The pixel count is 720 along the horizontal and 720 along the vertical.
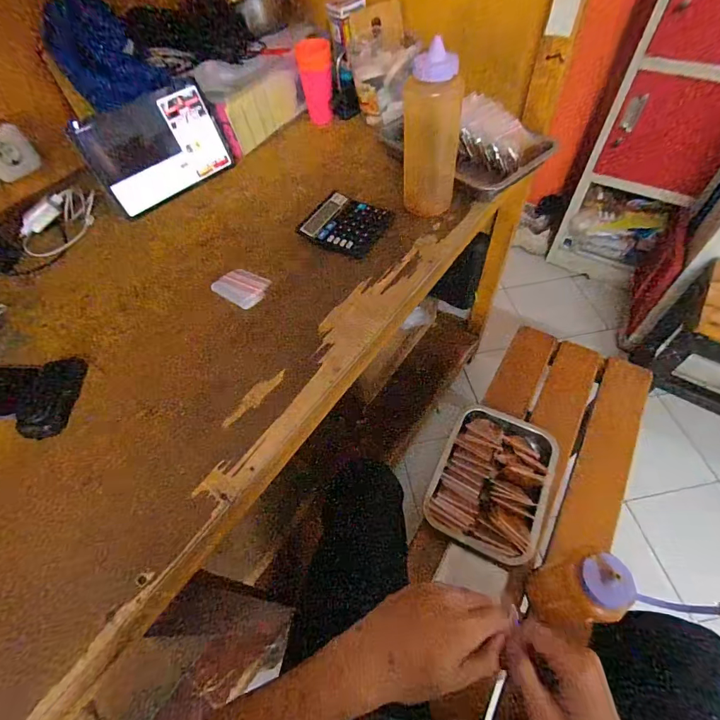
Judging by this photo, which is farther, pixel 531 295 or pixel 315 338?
pixel 531 295

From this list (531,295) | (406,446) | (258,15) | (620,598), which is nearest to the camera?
(620,598)

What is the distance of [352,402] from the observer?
44.26 inches

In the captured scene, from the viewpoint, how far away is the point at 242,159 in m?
0.818

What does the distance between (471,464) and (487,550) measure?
0.146 m

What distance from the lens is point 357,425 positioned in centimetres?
112.3

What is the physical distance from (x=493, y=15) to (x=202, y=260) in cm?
68.0

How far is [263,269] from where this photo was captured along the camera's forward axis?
62.1 centimetres

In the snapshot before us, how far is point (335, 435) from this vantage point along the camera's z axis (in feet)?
3.550

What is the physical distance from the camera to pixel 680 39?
103.7 centimetres

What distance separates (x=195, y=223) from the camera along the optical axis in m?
0.713

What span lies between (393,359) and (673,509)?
38.88 inches

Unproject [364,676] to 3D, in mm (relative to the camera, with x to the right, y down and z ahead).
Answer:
(3, 249, 305)

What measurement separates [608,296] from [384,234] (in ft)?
4.478

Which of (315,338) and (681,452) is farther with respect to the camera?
(681,452)

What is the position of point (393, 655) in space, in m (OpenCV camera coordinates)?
(0.027, 0.235, 0.309)

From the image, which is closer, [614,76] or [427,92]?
[427,92]

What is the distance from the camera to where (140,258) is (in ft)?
2.203

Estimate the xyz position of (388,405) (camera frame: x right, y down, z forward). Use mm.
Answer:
(86, 140, 1188)

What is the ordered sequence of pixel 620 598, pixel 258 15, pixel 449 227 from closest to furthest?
pixel 620 598
pixel 449 227
pixel 258 15

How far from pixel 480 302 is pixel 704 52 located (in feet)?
2.825

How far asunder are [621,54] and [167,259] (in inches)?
62.45

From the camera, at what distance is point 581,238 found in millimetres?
1551
